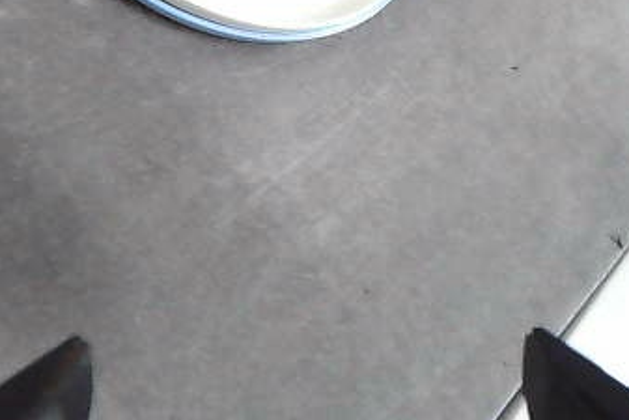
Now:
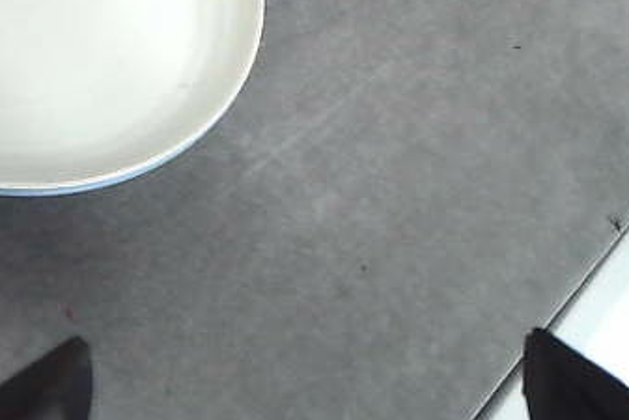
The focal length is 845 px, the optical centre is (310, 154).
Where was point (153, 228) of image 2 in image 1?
[156, 256]
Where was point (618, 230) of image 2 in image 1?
[620, 248]
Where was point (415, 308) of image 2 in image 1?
[418, 331]
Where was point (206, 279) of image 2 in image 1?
[209, 305]
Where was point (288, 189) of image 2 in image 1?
[289, 214]
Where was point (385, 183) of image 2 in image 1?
[386, 206]
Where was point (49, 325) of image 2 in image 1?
hidden
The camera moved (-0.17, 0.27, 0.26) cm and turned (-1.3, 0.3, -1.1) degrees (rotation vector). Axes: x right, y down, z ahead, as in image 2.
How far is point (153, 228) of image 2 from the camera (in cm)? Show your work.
Same point in image 1: (156, 256)
Lens distortion: small
With the camera's turn undone = (156, 256) rotated by (1.3, -0.3, 1.1) degrees = (150, 234)
Disparity in y = 234 - 228 = 6 px, too small to triangulate
Depth: about 34.4 cm
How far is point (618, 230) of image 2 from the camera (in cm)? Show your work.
Same point in image 1: (620, 248)
Lens distortion: small
With the camera's turn undone = (620, 248) rotated by (1.3, -0.3, 1.1) degrees = (613, 234)
Disparity in x = 613 - 618 = -5 px, too small to triangulate
Depth: about 44.4 cm
